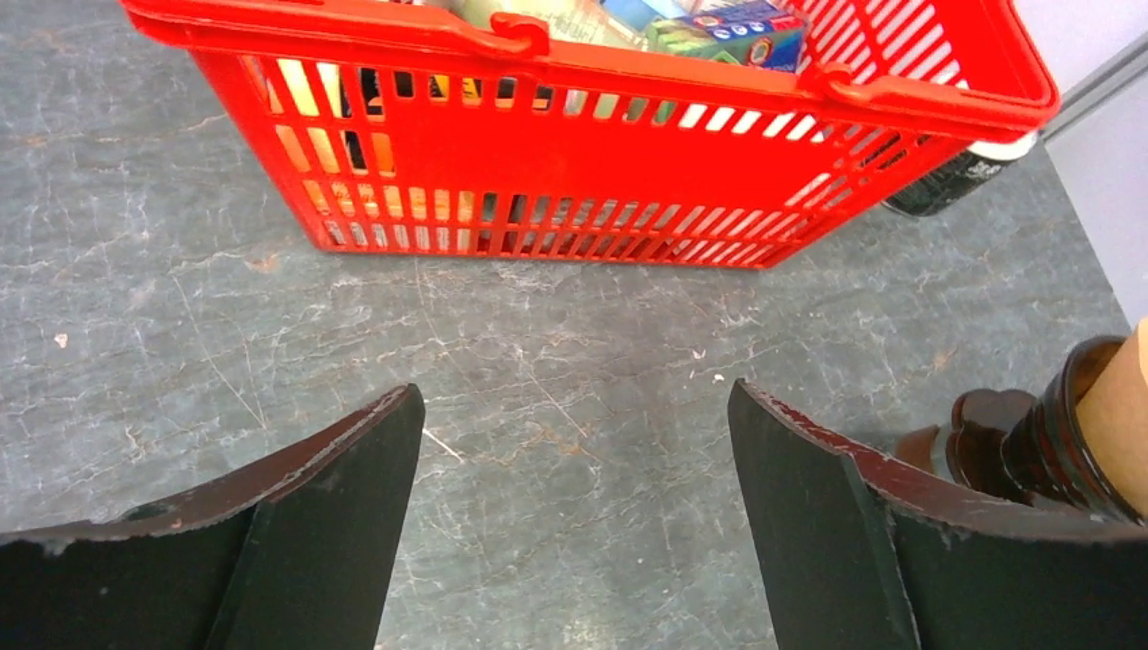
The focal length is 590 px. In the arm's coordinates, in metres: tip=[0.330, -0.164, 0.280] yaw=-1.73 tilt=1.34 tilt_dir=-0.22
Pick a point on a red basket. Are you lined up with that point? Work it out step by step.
Red basket: pixel (635, 156)
Spot straight below the gripper: (482, 530)
Error right in the image ≈ 0.059 m
Error up in the image ≈ 0.183 m
Image right, in the arm's axes = (cos(yaw), sin(yaw)) = (cos(-1.73), sin(-1.73)) = (-0.159, -0.987)
Image up, in the arm's axes = (-sin(yaw), cos(yaw)) = (0.987, -0.159)
Move = error right × image right + error up × image up = 0.059 × (-0.159, -0.987) + 0.183 × (0.987, -0.159) = (0.171, -0.087) m
Goal = tip + move = (0.330, -0.164) + (0.171, -0.087) = (0.501, -0.251) m
Length of the move = √(0.171² + (-0.087)²) = 0.192 m
Lined up (within 0.02 m)? 0.192 ≥ 0.02, so no
